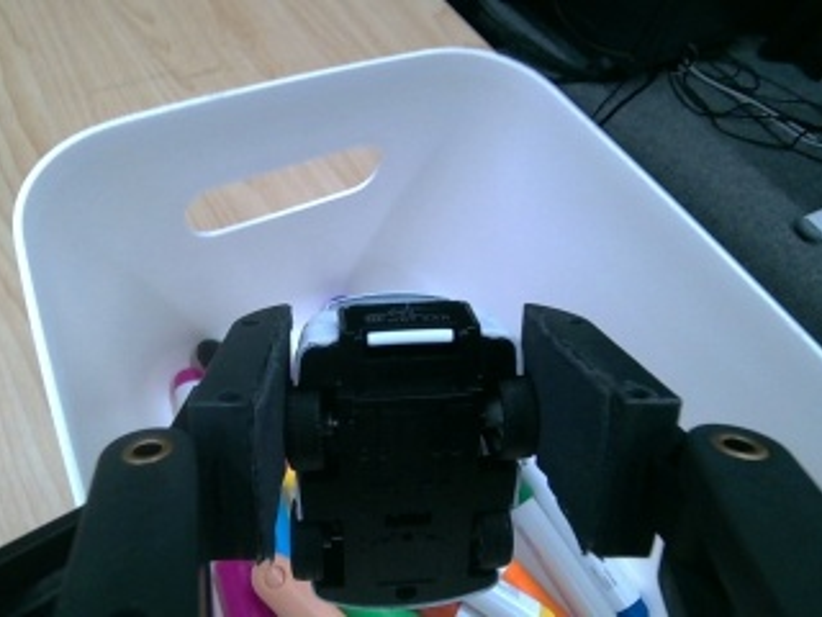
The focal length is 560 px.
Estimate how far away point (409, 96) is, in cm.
21.0
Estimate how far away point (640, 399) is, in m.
0.070
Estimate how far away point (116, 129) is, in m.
0.161
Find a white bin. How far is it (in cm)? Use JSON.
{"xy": [504, 214], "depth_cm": 23.7}
